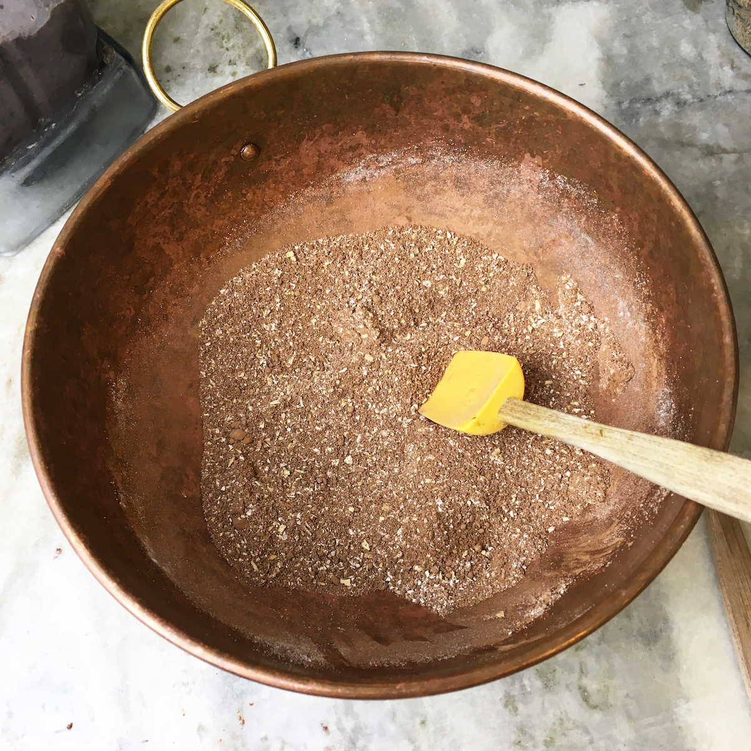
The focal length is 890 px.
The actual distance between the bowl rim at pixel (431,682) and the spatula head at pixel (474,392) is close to 14.4 centimetres.
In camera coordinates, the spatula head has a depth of 45.1 centimetres.
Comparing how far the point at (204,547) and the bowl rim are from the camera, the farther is the point at (204,547).
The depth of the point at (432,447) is 47.4 centimetres.
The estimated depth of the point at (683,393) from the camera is 44.1 centimetres.
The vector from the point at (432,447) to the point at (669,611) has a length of 16.0 centimetres.
